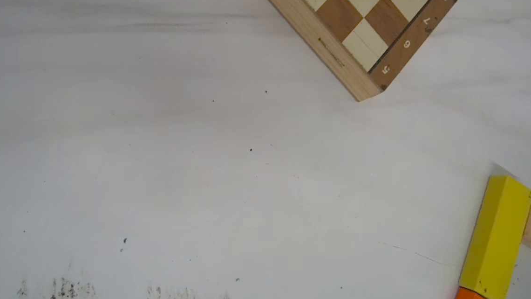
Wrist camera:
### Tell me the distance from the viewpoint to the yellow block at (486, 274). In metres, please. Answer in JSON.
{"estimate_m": 0.233}

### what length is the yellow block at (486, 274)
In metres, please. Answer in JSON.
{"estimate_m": 0.088}

